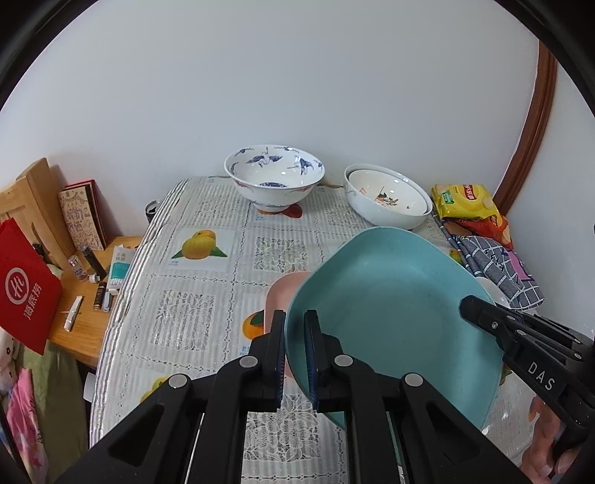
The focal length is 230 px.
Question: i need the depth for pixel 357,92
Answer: 37.3 cm.

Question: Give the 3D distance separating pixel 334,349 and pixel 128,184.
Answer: 63.0 cm.

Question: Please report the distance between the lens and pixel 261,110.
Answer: 39.5 cm.

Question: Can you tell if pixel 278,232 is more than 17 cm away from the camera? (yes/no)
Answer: Yes.

